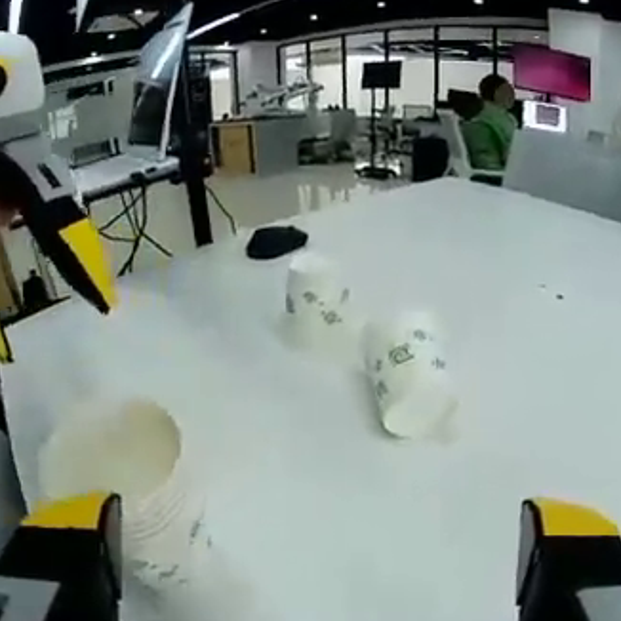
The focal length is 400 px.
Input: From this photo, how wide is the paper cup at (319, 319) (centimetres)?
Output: 6.0
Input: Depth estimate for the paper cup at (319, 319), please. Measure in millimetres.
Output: 365
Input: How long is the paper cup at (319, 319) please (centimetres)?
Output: 8.9
